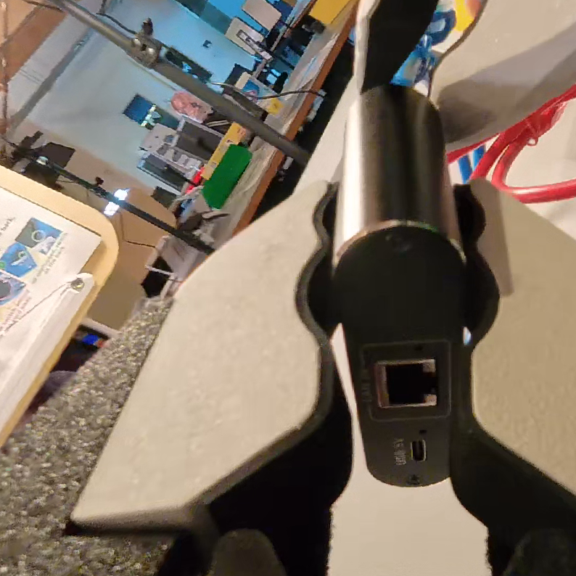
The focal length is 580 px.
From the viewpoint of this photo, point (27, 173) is 1762 mm away.
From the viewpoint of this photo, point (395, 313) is 95 mm away.
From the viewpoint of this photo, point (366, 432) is 113 mm away.
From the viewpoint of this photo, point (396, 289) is 92 mm away.
